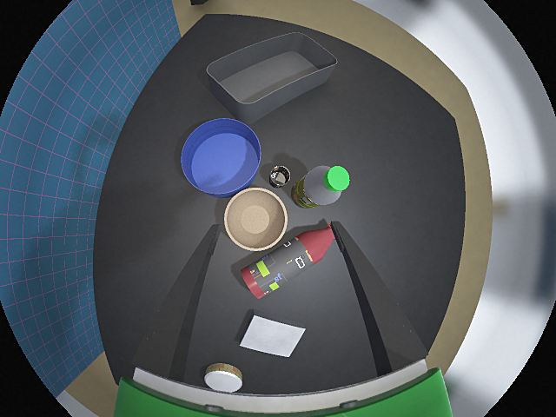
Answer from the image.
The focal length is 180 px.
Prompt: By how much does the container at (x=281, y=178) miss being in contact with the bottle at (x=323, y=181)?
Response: Approximately 0.6 in

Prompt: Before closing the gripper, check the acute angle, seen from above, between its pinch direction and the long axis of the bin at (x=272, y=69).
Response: Approximately 39 deg

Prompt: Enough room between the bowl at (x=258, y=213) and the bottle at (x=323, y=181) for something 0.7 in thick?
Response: Yes

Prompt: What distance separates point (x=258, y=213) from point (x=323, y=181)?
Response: Approximately 5.7 in

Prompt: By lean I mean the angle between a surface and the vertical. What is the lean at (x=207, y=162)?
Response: Approximately 90 deg

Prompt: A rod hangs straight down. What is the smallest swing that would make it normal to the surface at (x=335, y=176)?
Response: Approximately 0 deg

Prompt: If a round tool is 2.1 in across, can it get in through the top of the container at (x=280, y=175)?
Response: No

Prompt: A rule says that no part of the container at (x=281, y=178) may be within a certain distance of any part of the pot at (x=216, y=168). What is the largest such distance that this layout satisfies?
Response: Approximately 0.9 in

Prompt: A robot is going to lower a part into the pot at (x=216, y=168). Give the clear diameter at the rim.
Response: Approximately 5.1 in

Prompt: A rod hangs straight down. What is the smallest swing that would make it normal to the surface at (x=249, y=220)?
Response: Approximately 0 deg

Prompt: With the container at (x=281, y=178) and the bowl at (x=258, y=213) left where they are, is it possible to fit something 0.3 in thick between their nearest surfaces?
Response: Yes

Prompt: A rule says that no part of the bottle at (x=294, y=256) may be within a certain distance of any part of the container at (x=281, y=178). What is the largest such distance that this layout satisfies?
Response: Approximately 3.4 in

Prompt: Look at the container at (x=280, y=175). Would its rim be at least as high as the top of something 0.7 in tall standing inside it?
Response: Yes

